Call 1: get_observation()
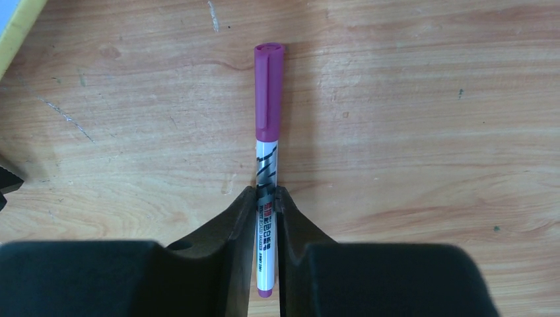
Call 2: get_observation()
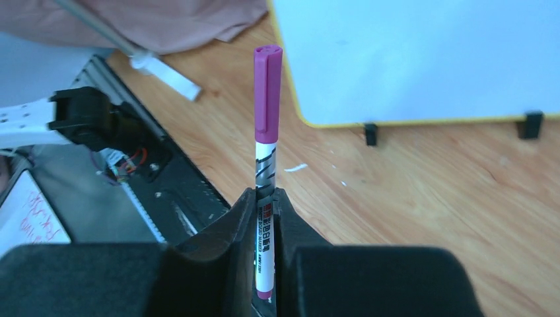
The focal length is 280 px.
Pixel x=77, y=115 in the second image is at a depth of 41.7 cm.
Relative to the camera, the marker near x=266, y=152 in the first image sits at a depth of 13.3 cm.
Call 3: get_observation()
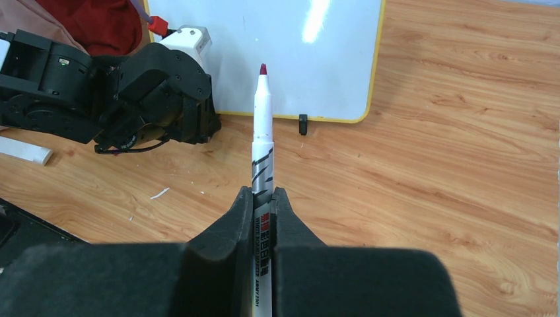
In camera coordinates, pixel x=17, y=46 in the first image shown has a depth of 10.3 cm.
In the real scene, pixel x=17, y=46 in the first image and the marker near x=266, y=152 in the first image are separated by 10.3 cm, point to point.
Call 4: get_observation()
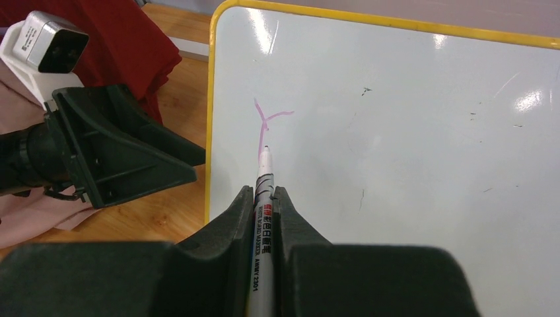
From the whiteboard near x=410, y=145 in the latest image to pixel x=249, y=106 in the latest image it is 13.5 cm.
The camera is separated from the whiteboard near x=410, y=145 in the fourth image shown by 21.3 cm.
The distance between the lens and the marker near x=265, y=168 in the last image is 16.1 cm.
